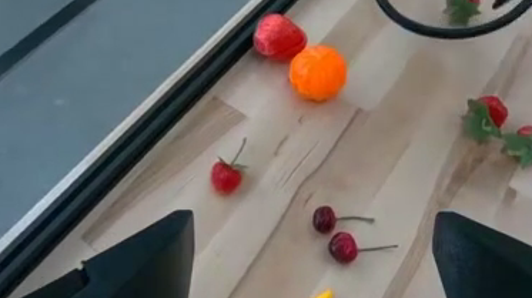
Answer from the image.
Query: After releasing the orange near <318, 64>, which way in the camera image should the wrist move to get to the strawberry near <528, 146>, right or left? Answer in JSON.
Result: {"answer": "right"}
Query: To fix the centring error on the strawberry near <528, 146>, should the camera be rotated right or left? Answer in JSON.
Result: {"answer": "right"}
